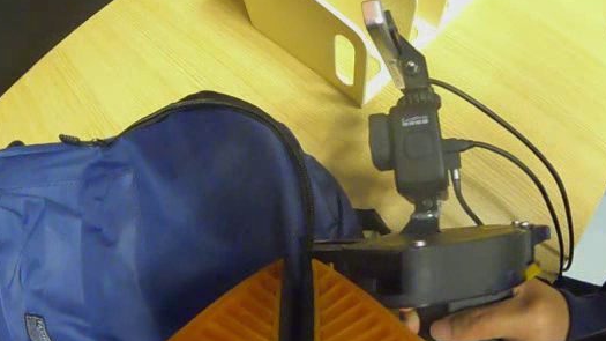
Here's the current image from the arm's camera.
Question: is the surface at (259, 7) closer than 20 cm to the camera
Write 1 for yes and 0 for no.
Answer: 0

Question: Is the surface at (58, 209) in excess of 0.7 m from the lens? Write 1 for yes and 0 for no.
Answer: 0

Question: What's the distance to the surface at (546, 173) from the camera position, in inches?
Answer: Approximately 15 in.

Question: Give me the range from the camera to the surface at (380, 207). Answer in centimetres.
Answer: It's about 37 cm away.

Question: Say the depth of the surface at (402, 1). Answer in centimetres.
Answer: 31 cm, roughly.

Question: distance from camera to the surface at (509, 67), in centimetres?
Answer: Roughly 41 cm.

